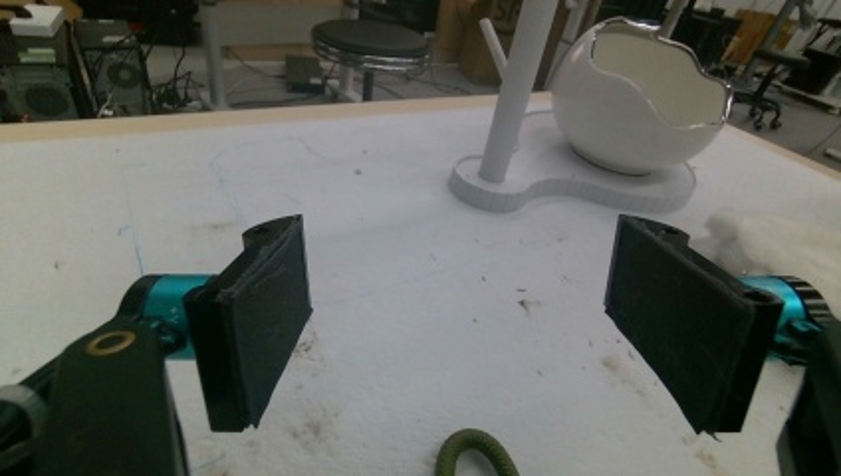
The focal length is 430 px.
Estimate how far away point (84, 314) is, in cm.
18.6
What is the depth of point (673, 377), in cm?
8.3
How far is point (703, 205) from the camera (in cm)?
37.4
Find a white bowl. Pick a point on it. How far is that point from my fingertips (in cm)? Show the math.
Where the fingertips would meet: at (457, 266), depth: about 11.4 cm
White bowl: at (641, 106), depth: about 30.3 cm
Ahead = object depth - fingertip depth = 30.3 - 11.4 = 18.9 cm
Right of the fingertips: about 14.7 cm
Down from the fingertips: about -10.1 cm
Distance = sqrt(ahead^2 + right^2 + down^2) = sqrt(18.9^2 + 14.7^2 + (-10.1)^2) = 26.0 cm
